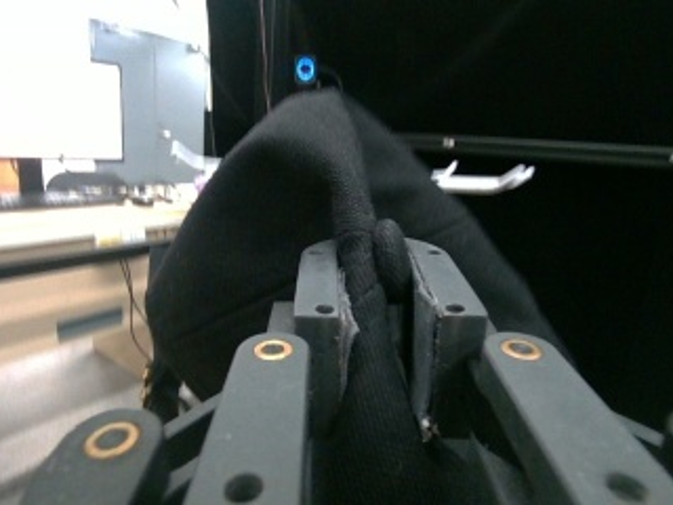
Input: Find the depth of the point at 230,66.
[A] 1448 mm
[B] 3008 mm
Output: A
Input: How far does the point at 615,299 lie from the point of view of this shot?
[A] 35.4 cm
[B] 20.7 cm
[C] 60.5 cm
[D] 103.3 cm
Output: D
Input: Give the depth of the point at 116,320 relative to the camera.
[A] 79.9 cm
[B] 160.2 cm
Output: B
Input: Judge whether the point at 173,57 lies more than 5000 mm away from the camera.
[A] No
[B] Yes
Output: A
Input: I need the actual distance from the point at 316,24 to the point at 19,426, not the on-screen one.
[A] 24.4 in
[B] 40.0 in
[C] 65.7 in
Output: C
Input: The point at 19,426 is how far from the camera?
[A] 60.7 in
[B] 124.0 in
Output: A
